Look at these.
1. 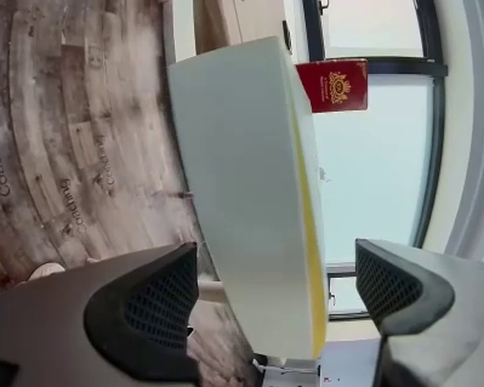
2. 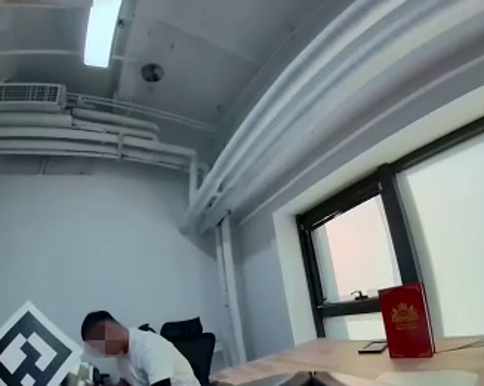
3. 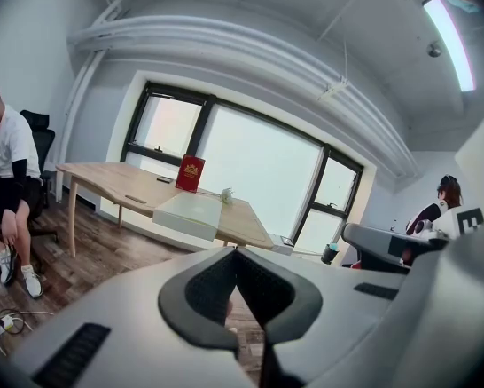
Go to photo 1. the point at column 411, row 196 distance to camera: 1.078 metres
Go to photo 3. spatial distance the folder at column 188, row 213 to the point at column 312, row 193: 1.765 metres
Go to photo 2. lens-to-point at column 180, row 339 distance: 1.497 metres
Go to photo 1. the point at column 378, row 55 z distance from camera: 0.746 metres
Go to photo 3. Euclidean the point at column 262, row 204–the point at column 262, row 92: 1.361 metres
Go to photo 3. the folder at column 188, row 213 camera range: 0.493 metres
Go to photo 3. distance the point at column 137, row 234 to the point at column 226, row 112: 1.832 metres
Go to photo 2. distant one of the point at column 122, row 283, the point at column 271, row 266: The point at column 122, row 283
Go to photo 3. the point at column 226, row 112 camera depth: 1.484 metres
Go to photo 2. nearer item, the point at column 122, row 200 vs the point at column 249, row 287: The point at column 249, row 287
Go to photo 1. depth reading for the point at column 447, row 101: 0.637 metres
